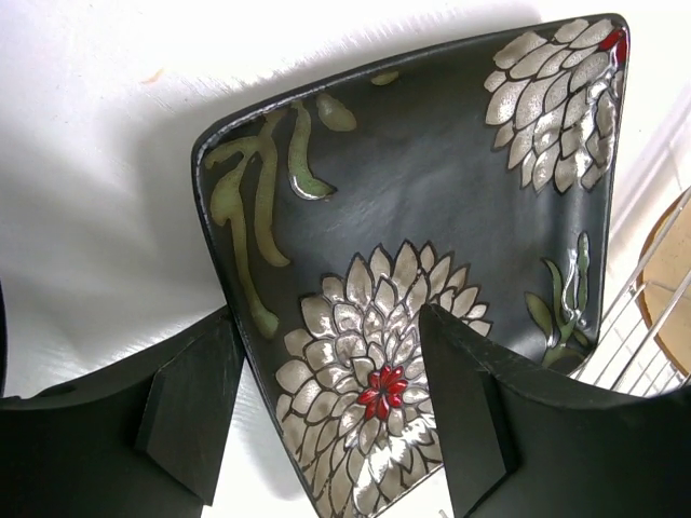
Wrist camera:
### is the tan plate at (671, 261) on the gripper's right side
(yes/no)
Yes.

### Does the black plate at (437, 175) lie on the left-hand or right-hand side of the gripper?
Right!

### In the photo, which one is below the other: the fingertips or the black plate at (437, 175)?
In the photo, the fingertips are below the black plate at (437, 175).

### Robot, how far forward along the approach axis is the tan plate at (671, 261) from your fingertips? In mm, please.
85 millimeters more.

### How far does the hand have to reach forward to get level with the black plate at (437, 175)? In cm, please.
Around 5.4 centimeters to go.

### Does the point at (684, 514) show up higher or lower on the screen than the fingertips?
The point at (684, 514) is lower in the 2D image.

